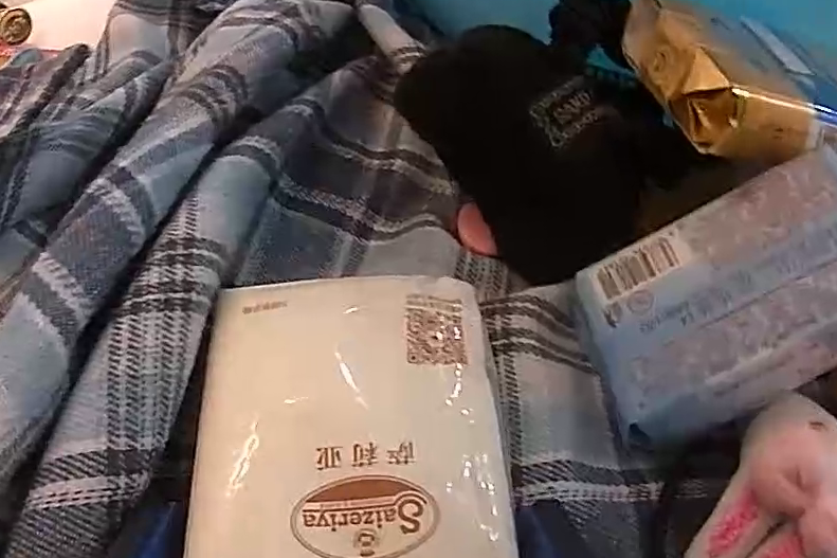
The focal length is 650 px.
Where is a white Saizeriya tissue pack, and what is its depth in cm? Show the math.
Position in the image: (352, 472)
Opposite edges: (192, 479), (506, 464)
Apparent size = √((506 - 192)² + (479 - 464)²) = 314 px
Actual size ≈ 5.4 cm
Distance from the camera = focal length × actual size / apparent size = 650 × 5.4 / 314 = 11.2 cm
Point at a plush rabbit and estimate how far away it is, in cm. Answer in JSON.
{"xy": [797, 515], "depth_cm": 9.8}
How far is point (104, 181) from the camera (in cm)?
12.5
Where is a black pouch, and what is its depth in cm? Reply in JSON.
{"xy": [543, 144], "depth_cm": 14.6}
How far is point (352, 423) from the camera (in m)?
0.112
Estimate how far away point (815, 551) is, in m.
0.093
